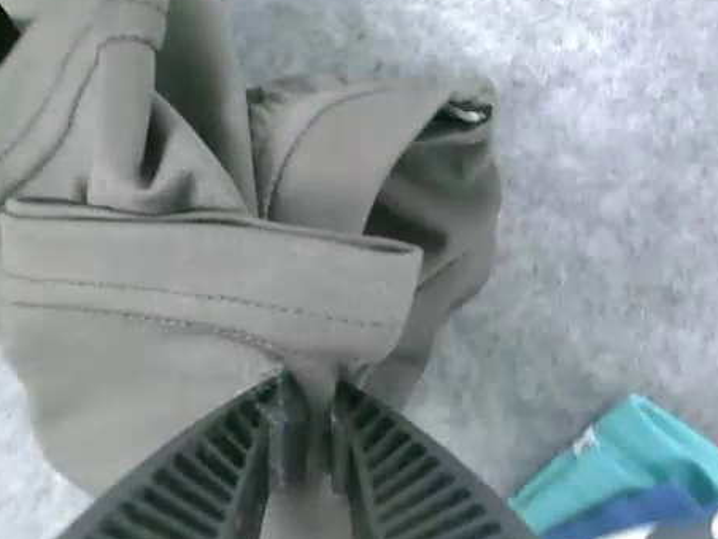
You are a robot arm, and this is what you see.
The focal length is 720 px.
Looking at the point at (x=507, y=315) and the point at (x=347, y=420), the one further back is the point at (x=507, y=315).
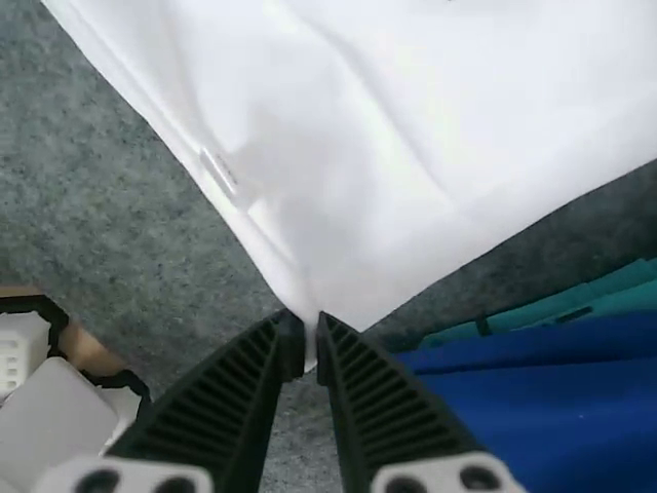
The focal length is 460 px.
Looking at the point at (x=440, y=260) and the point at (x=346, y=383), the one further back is the point at (x=440, y=260).
